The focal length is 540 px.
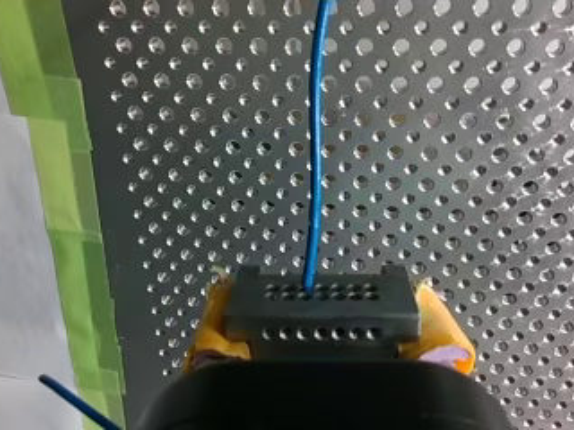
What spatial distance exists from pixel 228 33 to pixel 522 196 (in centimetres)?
19.8

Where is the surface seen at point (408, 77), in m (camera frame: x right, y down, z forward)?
(0.068, -0.077, 0.303)

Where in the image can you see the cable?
(314, 180)

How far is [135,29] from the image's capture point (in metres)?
0.320

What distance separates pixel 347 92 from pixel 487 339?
0.650 feet

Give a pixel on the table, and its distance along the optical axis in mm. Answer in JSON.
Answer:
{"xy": [513, 180], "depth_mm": 317}

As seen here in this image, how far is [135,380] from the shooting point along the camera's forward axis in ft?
1.460

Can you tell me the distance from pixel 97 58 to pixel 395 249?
0.715ft

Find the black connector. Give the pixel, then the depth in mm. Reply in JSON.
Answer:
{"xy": [321, 300], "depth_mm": 130}

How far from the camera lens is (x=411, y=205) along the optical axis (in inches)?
13.22

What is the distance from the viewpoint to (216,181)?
0.352 meters

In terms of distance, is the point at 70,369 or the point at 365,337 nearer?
the point at 365,337

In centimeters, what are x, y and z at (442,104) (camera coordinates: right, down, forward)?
(8.8, -6.3, 30.6)

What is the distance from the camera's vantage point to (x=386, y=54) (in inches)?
11.80

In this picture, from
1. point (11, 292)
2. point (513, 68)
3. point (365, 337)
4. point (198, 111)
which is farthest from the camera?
point (11, 292)

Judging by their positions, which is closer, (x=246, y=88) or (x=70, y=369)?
(x=246, y=88)

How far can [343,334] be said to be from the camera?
12.5 cm

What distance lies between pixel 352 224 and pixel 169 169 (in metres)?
0.124

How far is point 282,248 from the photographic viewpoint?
0.368 m

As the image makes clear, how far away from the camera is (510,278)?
346 mm
